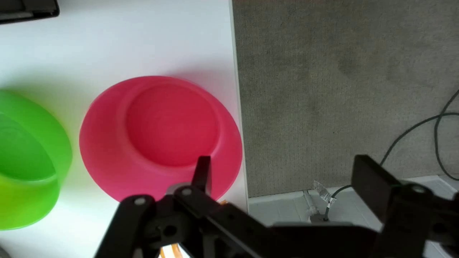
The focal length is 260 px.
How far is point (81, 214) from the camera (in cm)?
27.5
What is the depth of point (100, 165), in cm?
21.1
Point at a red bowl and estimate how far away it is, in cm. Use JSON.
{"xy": [161, 129], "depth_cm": 23.6}
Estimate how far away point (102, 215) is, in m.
0.277
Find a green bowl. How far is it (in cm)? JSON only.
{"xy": [31, 161], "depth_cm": 24.7}
